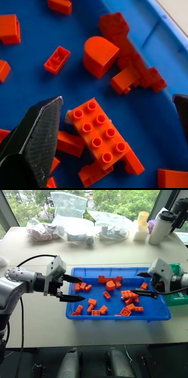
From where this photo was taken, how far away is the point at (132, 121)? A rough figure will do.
18cm
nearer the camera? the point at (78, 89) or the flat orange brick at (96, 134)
the flat orange brick at (96, 134)
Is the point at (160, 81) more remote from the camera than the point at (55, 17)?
nope
